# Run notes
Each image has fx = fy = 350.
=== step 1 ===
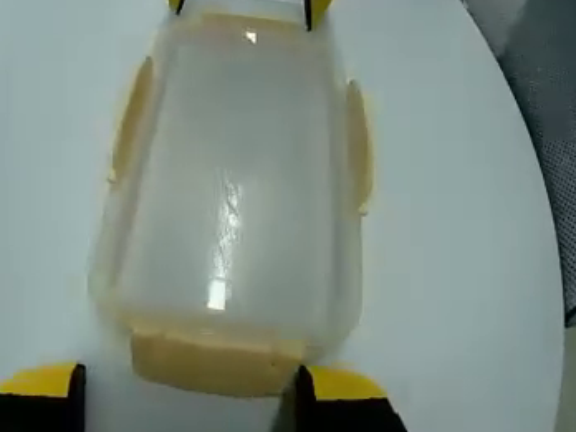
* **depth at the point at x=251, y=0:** 21.5 centimeters
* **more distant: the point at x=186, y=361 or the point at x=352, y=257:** the point at x=352, y=257
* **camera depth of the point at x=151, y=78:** 16.9 centimeters
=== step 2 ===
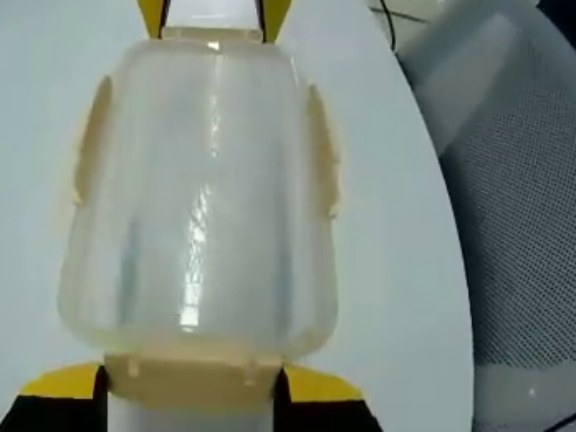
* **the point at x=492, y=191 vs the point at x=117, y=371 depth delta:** 19.3 centimeters
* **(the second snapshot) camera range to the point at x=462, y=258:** 27.5 centimeters
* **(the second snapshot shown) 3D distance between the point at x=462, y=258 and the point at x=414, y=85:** 22.0 centimeters
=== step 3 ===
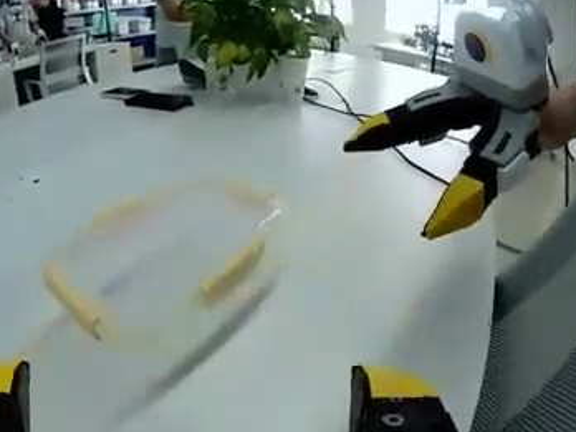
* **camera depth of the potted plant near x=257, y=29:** 69.5 centimeters
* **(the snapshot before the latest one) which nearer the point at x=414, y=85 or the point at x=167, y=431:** the point at x=167, y=431
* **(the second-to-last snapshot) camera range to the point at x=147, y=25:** 17.1 centimeters
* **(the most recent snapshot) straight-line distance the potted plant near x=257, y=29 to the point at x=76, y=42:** 274.1 centimeters
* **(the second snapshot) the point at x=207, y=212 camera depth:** 19.6 centimeters
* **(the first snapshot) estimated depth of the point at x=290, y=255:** 14.7 centimeters
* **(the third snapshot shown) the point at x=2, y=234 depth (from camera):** 30.2 centimeters
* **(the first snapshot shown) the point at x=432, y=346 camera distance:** 14.6 centimeters
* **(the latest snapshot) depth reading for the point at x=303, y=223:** 38.6 centimeters
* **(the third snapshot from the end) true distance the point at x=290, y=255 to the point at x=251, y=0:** 18.2 centimeters
